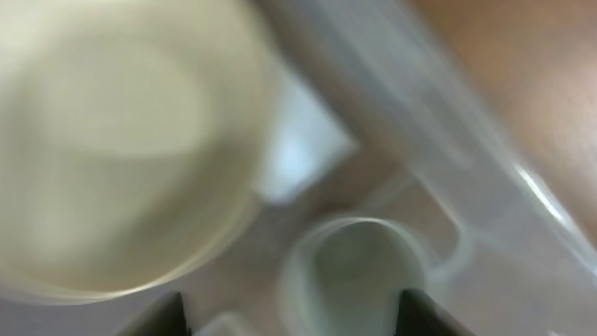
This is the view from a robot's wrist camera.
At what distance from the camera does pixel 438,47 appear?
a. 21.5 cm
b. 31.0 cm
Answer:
b.
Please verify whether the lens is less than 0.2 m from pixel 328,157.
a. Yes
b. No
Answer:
b.
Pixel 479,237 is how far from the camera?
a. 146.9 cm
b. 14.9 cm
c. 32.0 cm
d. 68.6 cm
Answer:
c.
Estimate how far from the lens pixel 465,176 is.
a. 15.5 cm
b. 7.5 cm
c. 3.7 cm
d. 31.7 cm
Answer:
d.
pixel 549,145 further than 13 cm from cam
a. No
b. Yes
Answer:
b.
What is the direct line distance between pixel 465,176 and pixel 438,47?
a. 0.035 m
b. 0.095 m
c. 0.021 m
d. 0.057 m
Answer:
b.
